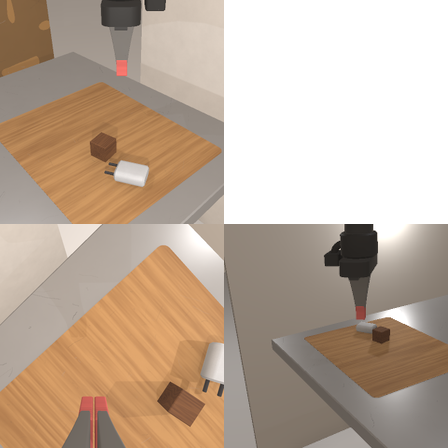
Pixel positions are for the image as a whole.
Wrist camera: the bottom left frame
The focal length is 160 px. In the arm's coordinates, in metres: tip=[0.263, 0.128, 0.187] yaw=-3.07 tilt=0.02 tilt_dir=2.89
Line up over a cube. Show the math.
Cube: pixel (180, 403)
Going straight down, the gripper lands at: (92, 375)
Error right in the picture: about 0.097 m
Error up in the picture: about -0.024 m
Picture right, in the arm's axes = (cos(yaw), sin(yaw)) = (cos(-3.07), sin(-3.07)) = (-0.997, -0.072)
Picture up, in the arm's axes = (-sin(yaw), cos(yaw)) = (0.072, -0.997)
Move = error right * picture right + error up * picture up = 0.097 * (-0.997, -0.072) + (-0.024) * (0.072, -0.997) = (-0.098, 0.017) m
Target = tip + move = (0.263, 0.128) + (-0.098, 0.017) = (0.165, 0.145) m
Length of the move = sqrt((-0.098)^2 + 0.017^2) = 0.099 m
Lined up already (within 0.02 m)? 0.099 >= 0.02, so no
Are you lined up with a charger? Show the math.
Charger: pixel (220, 365)
Going straight down, the gripper lands at: (92, 375)
Error right in the picture: about 0.148 m
Error up in the picture: about 0.015 m
Picture right, in the arm's axes = (cos(yaw), sin(yaw)) = (cos(-3.07), sin(-3.07)) = (-0.997, -0.072)
Picture up, in the arm's axes = (-sin(yaw), cos(yaw)) = (0.072, -0.997)
Move = error right * picture right + error up * picture up = 0.148 * (-0.997, -0.072) + 0.015 * (0.072, -0.997) = (-0.146, -0.026) m
Target = tip + move = (0.263, 0.128) + (-0.146, -0.026) = (0.117, 0.102) m
Length of the move = sqrt((-0.146)^2 + (-0.026)^2) = 0.148 m
Lined up (within 0.02 m)? 0.148 >= 0.02, so no
